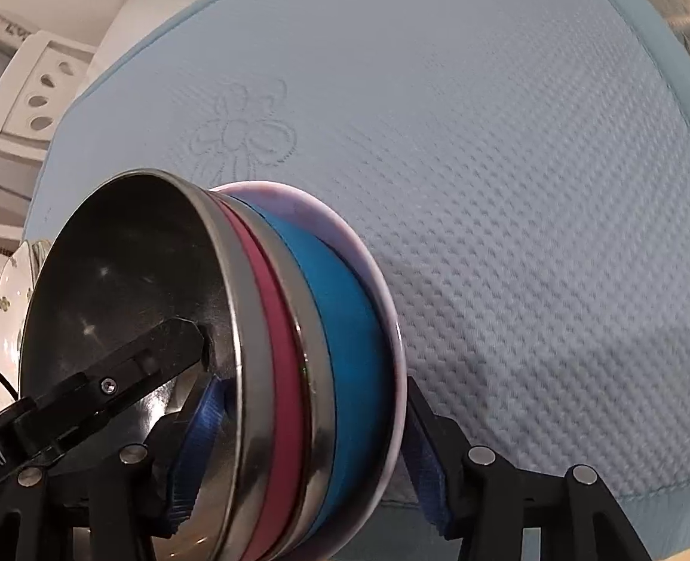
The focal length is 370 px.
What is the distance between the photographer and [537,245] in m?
0.13

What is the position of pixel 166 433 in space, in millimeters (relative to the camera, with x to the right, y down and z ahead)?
(-41, 36, 74)

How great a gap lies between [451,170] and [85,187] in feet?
1.19

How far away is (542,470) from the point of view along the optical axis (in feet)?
0.36

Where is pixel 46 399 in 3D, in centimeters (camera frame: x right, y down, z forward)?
(-9.2, 3.7, 8.2)

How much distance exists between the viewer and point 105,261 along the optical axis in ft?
0.36

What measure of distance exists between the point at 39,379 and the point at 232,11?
35.5 centimetres

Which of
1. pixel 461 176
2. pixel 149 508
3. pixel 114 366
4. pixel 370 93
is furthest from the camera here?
pixel 370 93

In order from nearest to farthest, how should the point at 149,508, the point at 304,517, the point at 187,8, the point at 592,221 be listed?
1. the point at 149,508
2. the point at 304,517
3. the point at 592,221
4. the point at 187,8

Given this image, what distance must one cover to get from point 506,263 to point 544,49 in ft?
0.41

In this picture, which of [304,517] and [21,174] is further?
[21,174]

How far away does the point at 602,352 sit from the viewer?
0.372ft

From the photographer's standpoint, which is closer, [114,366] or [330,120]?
[114,366]

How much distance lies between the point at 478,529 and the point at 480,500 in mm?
10

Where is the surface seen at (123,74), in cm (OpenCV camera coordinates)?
(-27.7, -27.3, 35.9)

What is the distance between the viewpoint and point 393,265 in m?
0.16

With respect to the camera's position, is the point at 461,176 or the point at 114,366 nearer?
the point at 114,366

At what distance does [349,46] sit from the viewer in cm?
20.3

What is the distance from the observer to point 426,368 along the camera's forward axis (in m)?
0.14

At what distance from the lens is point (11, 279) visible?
282mm

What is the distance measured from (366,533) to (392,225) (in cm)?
13.6

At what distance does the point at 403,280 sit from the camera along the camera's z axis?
154 mm

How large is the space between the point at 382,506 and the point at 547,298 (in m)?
0.11
